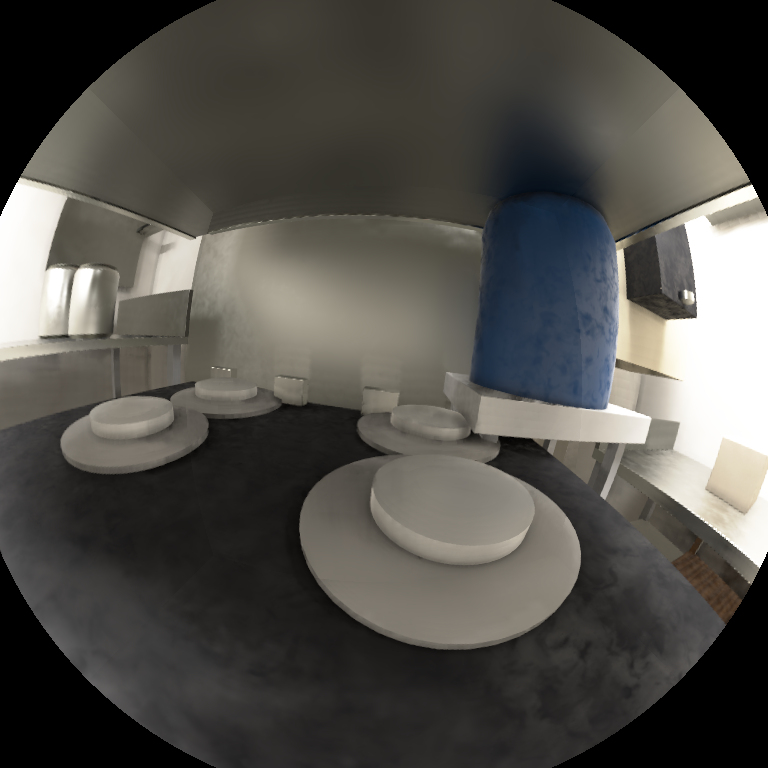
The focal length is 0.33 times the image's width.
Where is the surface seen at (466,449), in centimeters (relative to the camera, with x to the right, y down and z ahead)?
(16.7, 13.3, 48.1)

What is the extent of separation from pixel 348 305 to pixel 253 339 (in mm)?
580

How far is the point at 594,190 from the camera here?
34.3cm

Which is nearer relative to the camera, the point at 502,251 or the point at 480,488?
the point at 480,488

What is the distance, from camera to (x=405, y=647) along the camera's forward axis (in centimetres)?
11.2

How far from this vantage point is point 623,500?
3.677ft

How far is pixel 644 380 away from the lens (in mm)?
1132

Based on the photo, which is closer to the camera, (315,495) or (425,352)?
(315,495)

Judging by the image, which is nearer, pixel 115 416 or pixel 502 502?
pixel 502 502

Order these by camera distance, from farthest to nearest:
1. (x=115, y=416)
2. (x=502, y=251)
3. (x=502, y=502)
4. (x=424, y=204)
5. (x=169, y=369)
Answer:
1. (x=169, y=369)
2. (x=424, y=204)
3. (x=502, y=251)
4. (x=115, y=416)
5. (x=502, y=502)

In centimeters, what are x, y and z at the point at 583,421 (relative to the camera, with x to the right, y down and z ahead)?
(47.5, 8.9, 46.6)

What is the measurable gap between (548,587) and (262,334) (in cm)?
146.7

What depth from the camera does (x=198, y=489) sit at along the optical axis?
0.252 m

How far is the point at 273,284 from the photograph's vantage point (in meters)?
1.221

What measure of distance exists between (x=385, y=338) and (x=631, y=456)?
1.341 metres

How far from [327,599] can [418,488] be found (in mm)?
148

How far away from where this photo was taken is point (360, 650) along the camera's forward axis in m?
0.107

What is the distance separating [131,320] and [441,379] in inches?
81.94

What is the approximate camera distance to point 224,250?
1217 mm

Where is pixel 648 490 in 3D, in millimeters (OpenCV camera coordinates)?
(929, 374, 474)

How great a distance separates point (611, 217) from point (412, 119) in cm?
61.9

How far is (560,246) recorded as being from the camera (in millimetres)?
441

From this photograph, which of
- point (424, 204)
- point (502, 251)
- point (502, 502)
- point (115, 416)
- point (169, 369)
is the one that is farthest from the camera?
point (169, 369)
